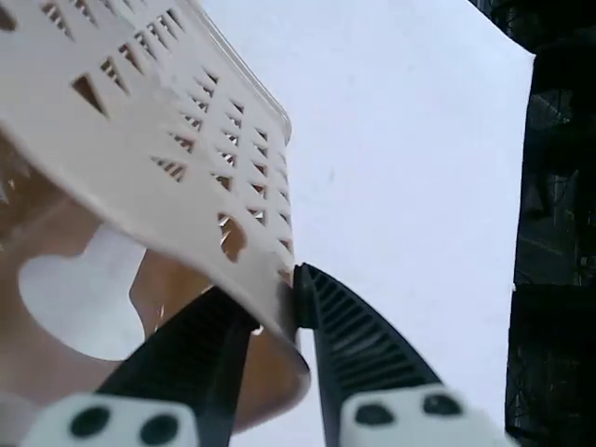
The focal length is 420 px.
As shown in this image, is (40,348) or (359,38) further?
(359,38)

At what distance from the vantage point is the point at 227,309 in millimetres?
112

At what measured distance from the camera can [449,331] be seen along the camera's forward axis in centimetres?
37.2

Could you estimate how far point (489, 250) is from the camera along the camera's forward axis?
1.376 ft

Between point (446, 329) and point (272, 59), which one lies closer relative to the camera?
point (272, 59)

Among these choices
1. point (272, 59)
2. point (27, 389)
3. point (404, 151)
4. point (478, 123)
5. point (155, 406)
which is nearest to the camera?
point (155, 406)

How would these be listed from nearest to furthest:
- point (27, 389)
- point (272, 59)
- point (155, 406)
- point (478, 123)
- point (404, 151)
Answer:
1. point (155, 406)
2. point (27, 389)
3. point (272, 59)
4. point (404, 151)
5. point (478, 123)

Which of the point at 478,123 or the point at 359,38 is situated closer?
the point at 359,38

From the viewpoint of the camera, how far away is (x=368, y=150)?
34.0 cm

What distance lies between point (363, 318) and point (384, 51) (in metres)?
0.314

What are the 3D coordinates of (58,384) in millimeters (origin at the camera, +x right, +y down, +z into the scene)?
(-117, 76, 198)

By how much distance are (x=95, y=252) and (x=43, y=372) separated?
6.0 centimetres

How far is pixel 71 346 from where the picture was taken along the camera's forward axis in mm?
210

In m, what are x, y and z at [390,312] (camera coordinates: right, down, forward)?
(0.067, 0.071, 0.335)

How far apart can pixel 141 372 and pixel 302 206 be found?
217 mm

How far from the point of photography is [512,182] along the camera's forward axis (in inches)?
18.00

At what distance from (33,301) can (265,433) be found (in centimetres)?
15.5

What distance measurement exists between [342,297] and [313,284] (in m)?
0.012

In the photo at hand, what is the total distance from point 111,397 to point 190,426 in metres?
0.019

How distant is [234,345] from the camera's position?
10.2cm

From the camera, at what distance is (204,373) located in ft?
0.293

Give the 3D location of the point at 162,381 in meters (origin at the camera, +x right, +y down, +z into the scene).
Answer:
(-0.029, 0.032, 0.086)

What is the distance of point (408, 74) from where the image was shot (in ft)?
1.243
